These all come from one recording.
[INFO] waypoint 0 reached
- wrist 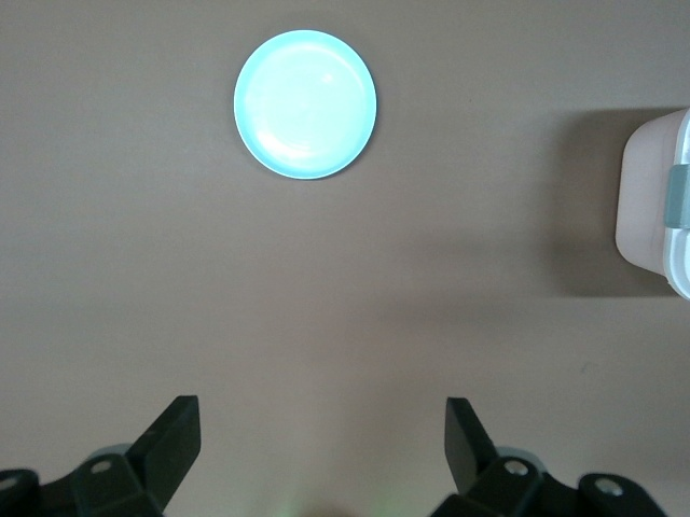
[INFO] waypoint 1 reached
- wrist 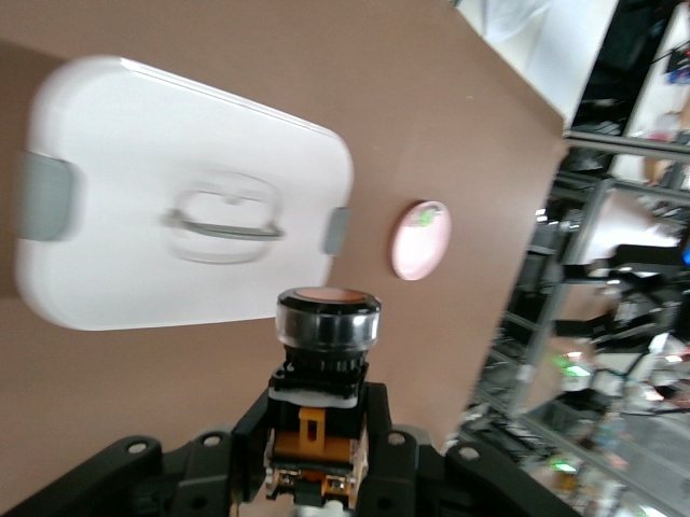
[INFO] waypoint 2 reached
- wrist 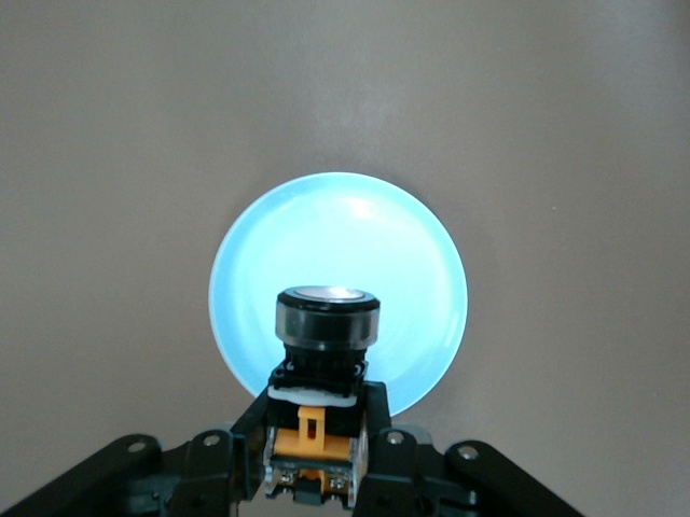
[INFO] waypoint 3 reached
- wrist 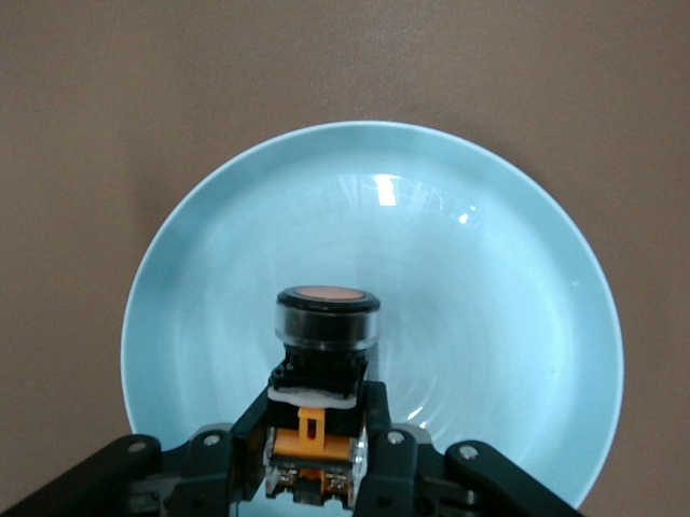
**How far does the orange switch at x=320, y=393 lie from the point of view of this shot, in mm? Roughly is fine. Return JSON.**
{"result_mm": 135}

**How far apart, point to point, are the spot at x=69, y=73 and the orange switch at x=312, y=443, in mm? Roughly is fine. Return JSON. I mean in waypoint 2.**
{"result_mm": 335}

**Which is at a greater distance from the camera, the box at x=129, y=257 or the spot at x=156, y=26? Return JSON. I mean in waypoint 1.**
{"result": "spot at x=156, y=26"}

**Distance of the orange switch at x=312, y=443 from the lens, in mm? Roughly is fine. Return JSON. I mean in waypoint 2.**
{"result_mm": 135}

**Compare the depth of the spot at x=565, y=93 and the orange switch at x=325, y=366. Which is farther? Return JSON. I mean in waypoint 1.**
{"result": "spot at x=565, y=93"}

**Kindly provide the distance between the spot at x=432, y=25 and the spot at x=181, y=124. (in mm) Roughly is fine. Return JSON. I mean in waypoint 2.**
{"result_mm": 201}

